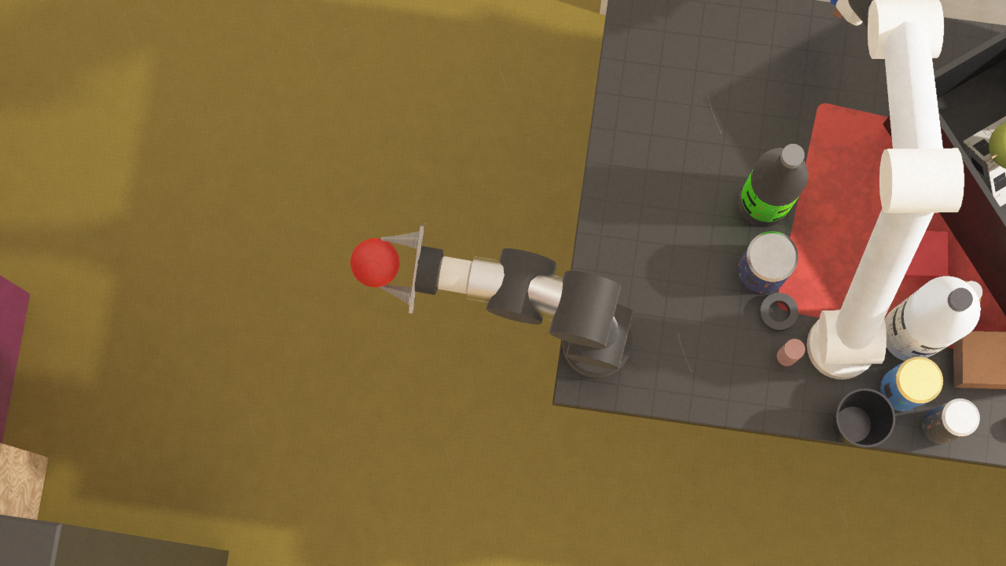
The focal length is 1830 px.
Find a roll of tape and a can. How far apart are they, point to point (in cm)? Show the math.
Roll of tape: pixel (783, 300), depth ≈ 270.5 cm
Can: pixel (768, 262), depth ≈ 262.2 cm
Offset in the image plane ≈ 6.5 cm
Depth offset = 270.5 − 262.2 = 8.3 cm
Straight-line distance = √(offset in the image plane² + depth offset²) = √(6.5² + 8.3²) = 10.5 cm
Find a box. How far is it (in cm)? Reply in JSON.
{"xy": [930, 256], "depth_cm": 271.2}
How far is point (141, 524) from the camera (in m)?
3.283
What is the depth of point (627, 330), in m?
2.603
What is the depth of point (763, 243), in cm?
262.7
